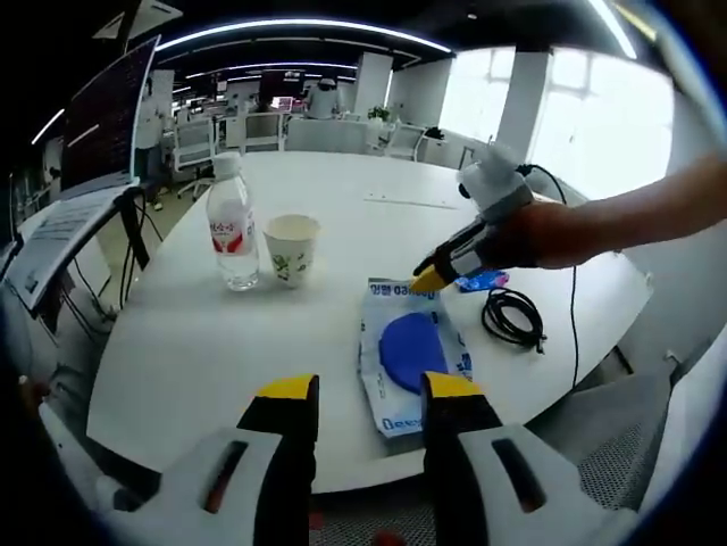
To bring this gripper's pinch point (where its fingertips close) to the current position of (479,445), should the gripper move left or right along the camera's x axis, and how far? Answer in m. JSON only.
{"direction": "right", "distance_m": 0.036}

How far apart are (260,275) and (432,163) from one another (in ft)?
12.020

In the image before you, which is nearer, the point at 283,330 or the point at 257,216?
the point at 283,330

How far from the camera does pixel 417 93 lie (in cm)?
463.1

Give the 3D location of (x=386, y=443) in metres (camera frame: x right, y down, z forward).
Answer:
(0.014, 0.155, 0.177)

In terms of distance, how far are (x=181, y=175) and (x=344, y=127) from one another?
2.944 m

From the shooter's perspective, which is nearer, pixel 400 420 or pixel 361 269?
pixel 400 420

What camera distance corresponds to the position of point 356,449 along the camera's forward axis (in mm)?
168

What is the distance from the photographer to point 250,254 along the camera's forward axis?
0.885ft

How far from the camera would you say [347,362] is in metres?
0.242

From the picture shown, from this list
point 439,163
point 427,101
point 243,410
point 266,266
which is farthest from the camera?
point 427,101

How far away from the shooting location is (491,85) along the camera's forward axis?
263.4 centimetres

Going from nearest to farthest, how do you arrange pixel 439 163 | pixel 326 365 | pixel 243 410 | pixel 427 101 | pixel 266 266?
pixel 243 410
pixel 326 365
pixel 266 266
pixel 439 163
pixel 427 101

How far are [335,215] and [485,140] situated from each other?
3.761 m

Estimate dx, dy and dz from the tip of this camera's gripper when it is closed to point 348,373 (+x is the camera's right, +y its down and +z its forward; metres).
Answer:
(-0.021, 0.055, 0.107)

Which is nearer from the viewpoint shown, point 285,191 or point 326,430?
point 326,430

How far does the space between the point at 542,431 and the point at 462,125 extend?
457.7cm

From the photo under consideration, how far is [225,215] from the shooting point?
223mm

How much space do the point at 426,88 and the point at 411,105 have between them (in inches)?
29.54

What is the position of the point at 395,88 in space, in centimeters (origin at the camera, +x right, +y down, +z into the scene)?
(70.9, -519.0, 536.0)

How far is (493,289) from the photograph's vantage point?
0.377 metres

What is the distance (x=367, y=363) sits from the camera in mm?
234

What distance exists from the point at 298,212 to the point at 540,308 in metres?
0.528

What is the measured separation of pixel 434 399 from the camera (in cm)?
8.7

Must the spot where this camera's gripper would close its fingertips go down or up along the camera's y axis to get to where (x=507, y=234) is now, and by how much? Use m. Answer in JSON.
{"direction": "up", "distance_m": 0.089}

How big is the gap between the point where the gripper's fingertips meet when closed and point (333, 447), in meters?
0.116

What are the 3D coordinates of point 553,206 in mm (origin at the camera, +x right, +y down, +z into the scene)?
(193, -68, 193)
